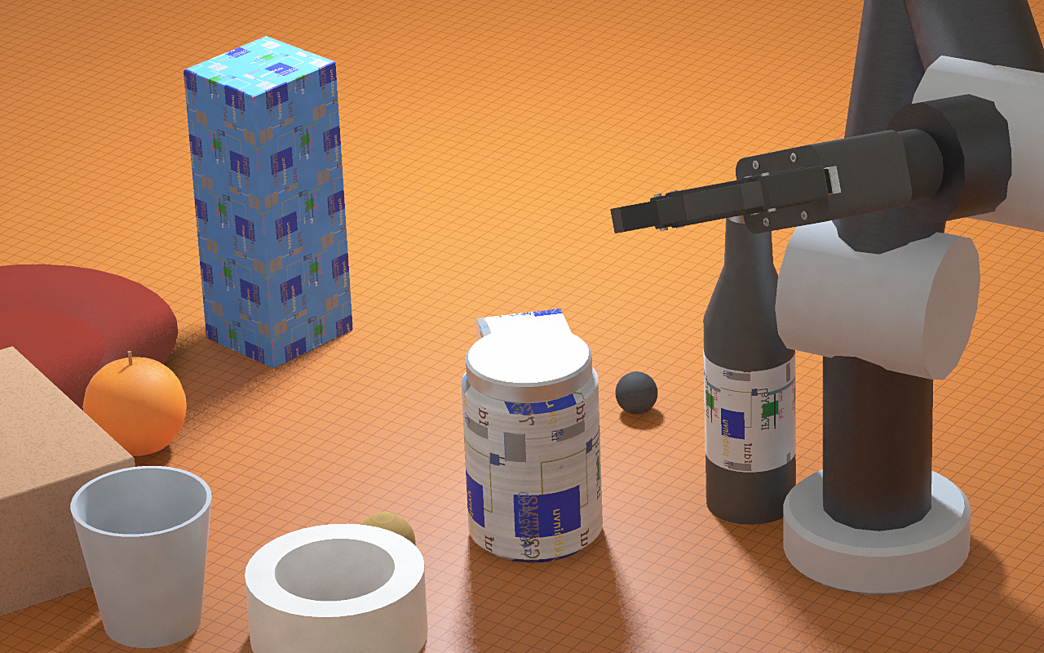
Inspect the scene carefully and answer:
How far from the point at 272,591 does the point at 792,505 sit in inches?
13.71

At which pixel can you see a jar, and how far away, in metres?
(532, 444), 2.381 metres

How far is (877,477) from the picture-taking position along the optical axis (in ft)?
7.750

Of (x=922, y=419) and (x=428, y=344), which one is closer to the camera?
(x=922, y=419)

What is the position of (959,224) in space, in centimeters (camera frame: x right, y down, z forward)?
(33.6, -7.9, 285.1)

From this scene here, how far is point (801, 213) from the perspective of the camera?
81.12 inches

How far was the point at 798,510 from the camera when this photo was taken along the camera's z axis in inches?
94.75

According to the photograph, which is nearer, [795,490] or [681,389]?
[795,490]

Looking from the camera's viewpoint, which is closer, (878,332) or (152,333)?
(878,332)

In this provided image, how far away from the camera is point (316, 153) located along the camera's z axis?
2.646 m

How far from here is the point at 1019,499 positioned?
2.477m

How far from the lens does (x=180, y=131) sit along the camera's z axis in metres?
3.059

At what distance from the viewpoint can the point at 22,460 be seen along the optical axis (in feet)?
7.879

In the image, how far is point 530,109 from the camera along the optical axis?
10.076ft

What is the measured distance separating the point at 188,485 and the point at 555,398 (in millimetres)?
240

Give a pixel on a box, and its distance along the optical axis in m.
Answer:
(269, 200), 2.626 m

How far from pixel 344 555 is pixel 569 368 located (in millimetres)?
187

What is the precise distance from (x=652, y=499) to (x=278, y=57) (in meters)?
0.429

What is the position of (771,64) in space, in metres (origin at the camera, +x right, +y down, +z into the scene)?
(0.211, -0.221, 3.136)
